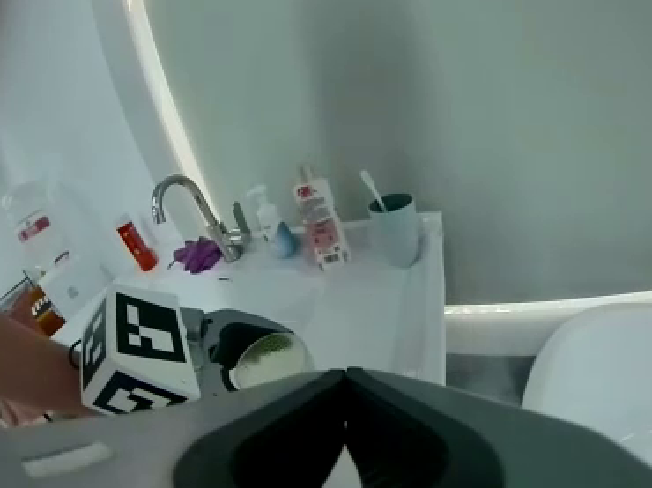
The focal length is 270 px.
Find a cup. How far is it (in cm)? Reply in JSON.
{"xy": [393, 229], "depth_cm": 44.4}
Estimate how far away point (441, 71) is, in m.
0.489
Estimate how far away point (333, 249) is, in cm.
52.3
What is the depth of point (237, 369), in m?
0.250
